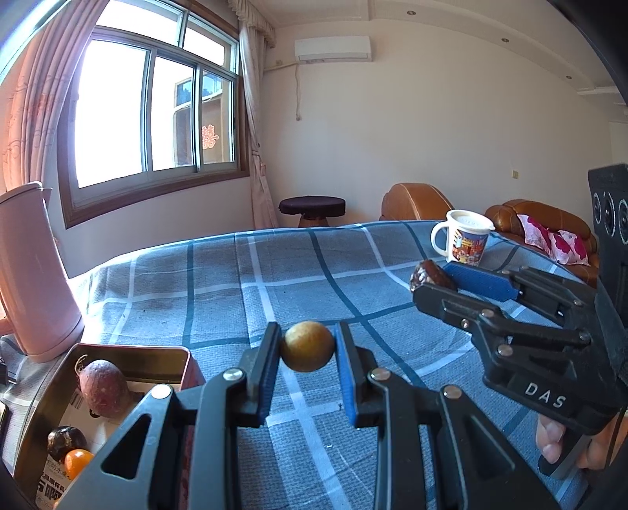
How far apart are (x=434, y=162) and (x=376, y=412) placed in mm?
2612

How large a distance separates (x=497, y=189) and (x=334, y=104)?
2.00m

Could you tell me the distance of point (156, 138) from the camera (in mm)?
1138

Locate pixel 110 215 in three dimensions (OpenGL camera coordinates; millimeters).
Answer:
(-948, 253, -849)

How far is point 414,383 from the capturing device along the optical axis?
18.3cm

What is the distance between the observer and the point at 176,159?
1.38m

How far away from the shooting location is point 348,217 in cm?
249.2

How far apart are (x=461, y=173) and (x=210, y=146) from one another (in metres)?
2.47

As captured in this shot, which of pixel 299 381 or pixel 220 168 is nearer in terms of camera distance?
pixel 299 381

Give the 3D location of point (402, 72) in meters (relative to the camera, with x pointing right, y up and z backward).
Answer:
(0.984, 2.013, -1.696)

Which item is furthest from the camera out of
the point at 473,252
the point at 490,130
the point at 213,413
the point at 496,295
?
the point at 490,130

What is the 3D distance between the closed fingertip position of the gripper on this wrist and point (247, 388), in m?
0.06

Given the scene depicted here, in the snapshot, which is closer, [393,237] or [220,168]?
[393,237]

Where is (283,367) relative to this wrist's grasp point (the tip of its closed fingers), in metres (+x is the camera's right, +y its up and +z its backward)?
(-0.021, -0.057, -0.079)

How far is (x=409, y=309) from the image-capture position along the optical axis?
0.29m

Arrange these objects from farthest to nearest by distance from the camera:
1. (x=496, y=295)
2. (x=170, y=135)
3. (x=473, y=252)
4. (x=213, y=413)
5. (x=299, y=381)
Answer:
(x=170, y=135)
(x=473, y=252)
(x=299, y=381)
(x=496, y=295)
(x=213, y=413)

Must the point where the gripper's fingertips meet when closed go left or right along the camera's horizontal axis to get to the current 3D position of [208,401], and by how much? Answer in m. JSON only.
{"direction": "left", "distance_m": 0.031}

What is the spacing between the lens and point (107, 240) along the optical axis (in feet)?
2.79

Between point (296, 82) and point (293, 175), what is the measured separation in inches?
42.50

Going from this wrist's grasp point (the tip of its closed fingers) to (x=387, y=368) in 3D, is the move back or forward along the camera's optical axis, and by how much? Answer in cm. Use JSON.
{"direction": "forward", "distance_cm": 7.2}

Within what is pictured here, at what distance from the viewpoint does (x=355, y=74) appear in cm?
183.1

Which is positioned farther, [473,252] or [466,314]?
[473,252]

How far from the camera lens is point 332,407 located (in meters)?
0.17

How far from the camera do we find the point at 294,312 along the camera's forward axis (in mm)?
286

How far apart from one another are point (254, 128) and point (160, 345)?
7.618ft

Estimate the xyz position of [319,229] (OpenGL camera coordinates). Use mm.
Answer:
(23, 69, -425)

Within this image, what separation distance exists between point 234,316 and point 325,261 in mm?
176
